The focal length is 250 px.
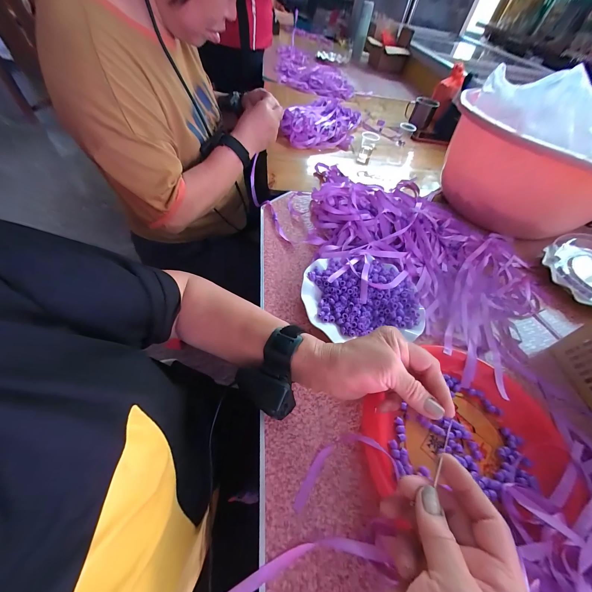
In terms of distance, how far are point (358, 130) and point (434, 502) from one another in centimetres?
100.0

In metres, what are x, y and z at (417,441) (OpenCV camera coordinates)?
(0.141, 0.168, 0.288)

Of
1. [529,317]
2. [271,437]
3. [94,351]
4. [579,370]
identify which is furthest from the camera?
[529,317]

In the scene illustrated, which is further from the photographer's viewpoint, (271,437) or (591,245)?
(591,245)

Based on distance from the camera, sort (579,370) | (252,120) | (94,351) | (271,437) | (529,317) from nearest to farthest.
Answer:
(94,351) → (271,437) → (579,370) → (529,317) → (252,120)

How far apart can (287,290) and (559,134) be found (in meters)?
0.521

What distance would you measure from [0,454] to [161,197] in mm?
386

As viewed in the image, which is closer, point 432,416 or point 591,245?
point 432,416

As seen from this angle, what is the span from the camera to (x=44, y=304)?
181 mm

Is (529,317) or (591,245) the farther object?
(591,245)

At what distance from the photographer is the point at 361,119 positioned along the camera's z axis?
0.909m

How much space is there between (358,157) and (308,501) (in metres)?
0.813

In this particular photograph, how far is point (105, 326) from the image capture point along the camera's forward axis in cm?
22.5

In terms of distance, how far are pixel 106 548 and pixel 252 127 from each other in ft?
2.064

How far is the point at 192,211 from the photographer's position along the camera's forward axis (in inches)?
18.39

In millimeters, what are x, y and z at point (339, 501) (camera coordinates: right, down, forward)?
(44, 205, 248)

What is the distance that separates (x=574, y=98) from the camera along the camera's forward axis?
0.368 m

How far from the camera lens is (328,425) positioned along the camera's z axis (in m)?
0.289

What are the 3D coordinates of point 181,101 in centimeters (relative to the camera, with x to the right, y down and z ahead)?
(-20.3, -34.5, 44.0)

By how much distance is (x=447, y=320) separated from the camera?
15.27 inches

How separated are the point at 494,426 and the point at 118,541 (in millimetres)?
395

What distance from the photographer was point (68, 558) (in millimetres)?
152

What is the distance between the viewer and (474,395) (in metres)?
0.327
